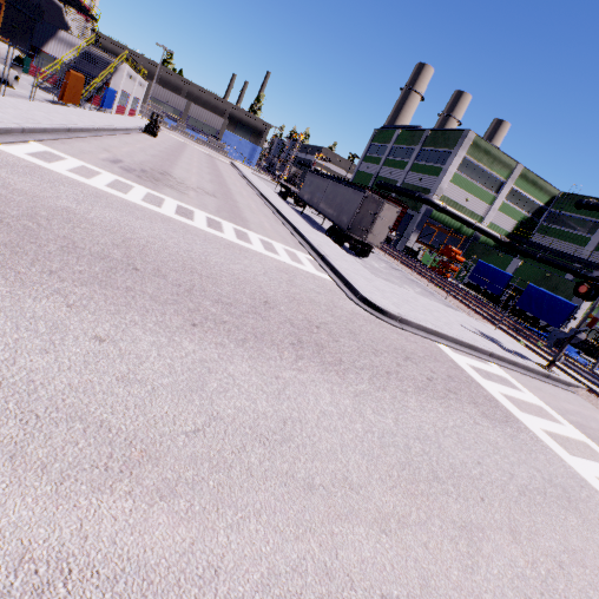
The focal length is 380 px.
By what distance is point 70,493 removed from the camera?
2.74m

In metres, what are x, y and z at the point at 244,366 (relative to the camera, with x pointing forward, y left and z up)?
(5.46, 0.79, -0.95)

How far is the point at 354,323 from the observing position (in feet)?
32.6

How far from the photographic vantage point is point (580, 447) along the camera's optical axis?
30.0 feet

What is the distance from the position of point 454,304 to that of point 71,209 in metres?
20.0

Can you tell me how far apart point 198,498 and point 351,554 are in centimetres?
145

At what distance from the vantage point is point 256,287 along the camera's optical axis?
897cm

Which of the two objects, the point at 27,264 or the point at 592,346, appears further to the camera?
the point at 592,346

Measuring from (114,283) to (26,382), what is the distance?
271 cm

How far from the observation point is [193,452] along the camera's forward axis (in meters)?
3.61

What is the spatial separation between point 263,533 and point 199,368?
2248 mm

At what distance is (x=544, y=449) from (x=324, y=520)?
257 inches

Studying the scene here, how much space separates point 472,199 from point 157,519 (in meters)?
48.8

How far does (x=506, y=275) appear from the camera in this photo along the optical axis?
30.6 metres

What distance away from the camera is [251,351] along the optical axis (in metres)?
5.94

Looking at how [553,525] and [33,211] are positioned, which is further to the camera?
[33,211]

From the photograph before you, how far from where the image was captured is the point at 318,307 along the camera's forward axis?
9.83 m

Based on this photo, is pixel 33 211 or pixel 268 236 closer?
pixel 33 211

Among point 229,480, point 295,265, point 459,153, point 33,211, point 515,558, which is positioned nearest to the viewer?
point 229,480

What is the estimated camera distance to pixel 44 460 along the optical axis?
2.87 m

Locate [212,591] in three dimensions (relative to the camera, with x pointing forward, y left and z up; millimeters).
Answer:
(2601, 591, -1980)

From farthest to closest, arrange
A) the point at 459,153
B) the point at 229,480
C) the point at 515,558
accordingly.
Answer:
the point at 459,153 → the point at 515,558 → the point at 229,480

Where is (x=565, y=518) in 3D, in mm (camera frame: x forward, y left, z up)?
(5719, -3960, -3252)
